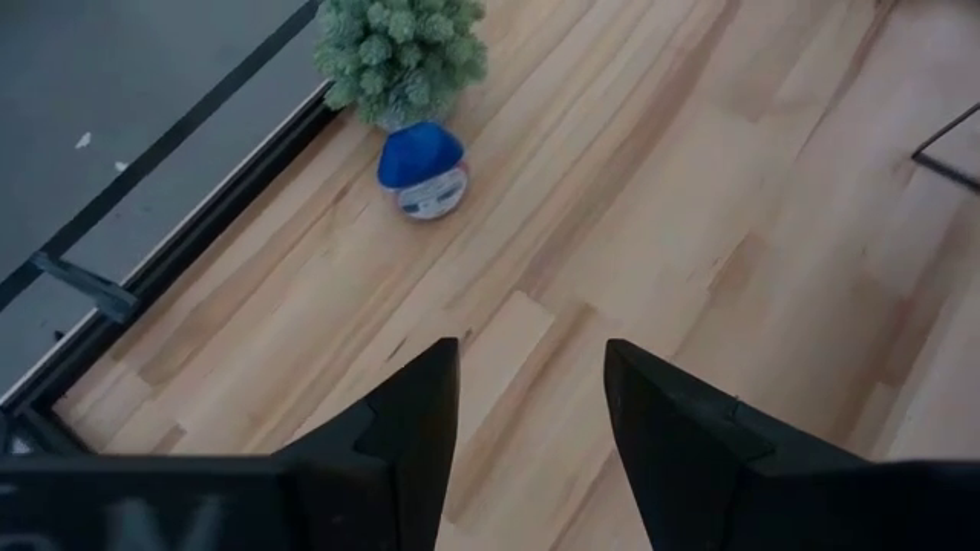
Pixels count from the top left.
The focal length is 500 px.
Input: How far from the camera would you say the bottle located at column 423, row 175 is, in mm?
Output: Maybe 382 millimetres.
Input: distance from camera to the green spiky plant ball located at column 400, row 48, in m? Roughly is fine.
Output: 0.38 metres from the camera.
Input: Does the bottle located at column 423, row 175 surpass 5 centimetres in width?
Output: yes
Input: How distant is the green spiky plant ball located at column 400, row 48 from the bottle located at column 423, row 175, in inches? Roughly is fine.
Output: They're about 4 inches apart.
